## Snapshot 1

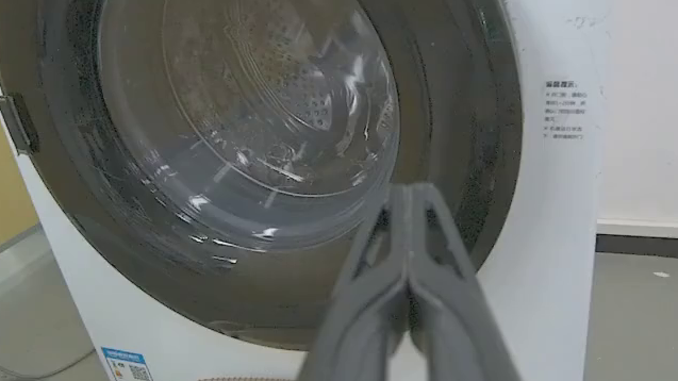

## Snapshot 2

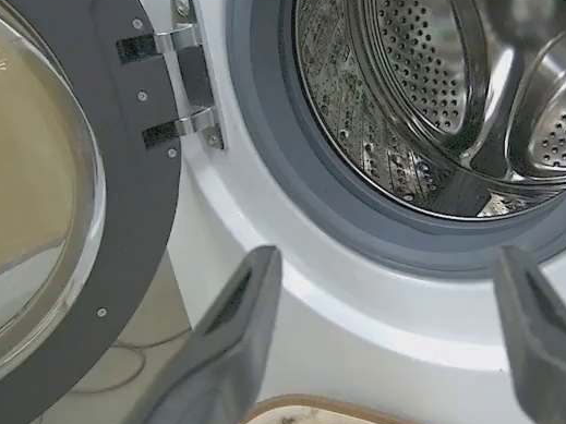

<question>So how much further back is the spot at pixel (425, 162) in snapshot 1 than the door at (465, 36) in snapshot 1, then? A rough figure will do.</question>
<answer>By about 6 cm.</answer>
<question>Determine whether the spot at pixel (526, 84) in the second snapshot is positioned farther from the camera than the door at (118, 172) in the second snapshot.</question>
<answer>yes</answer>
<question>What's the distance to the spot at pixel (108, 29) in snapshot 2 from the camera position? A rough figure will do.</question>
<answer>Depth: 44 cm.</answer>
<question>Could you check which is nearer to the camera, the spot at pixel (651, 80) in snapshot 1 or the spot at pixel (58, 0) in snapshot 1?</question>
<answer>Going with the spot at pixel (58, 0) in snapshot 1.</answer>
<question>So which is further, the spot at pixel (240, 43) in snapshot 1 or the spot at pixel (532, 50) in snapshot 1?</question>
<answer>It would be the spot at pixel (240, 43) in snapshot 1.</answer>
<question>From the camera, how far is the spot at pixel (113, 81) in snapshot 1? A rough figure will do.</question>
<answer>Looks like 54 cm.</answer>
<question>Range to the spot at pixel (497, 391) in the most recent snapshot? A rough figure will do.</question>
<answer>I'd estimate 44 cm.</answer>
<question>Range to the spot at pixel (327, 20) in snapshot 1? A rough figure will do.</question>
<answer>44 cm.</answer>
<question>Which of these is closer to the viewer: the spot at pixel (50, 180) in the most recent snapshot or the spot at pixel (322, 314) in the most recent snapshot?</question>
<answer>I'd say the spot at pixel (50, 180) in the most recent snapshot.</answer>
